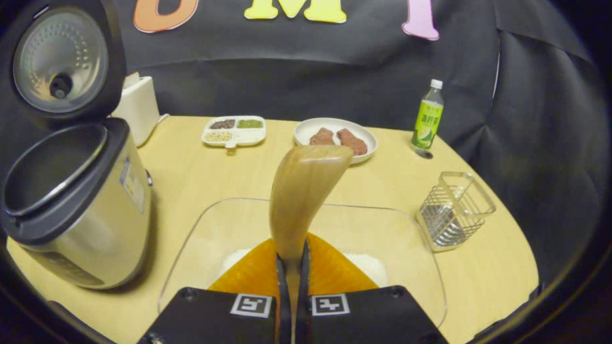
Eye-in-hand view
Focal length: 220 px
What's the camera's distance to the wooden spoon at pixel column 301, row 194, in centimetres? 9 centimetres.
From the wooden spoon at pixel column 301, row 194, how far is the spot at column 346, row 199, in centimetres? 28 centimetres.
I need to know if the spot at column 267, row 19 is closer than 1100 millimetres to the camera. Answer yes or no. Yes.
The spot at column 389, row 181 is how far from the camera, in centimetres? 41 centimetres.
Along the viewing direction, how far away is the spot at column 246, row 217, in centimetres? 31 centimetres.
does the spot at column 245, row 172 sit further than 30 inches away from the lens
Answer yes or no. No.
